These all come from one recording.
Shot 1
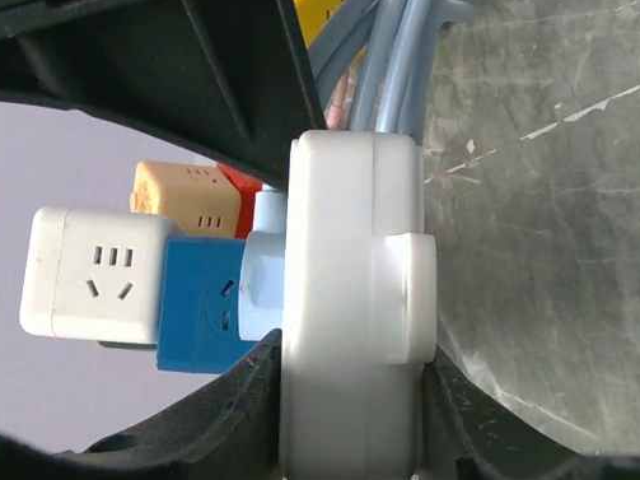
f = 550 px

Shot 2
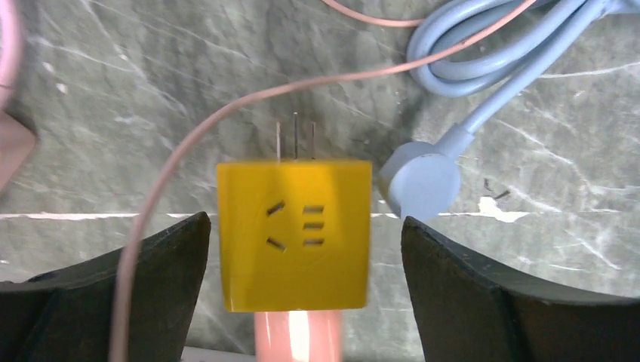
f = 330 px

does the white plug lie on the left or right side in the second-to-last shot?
left
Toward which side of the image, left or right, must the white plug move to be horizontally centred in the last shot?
left
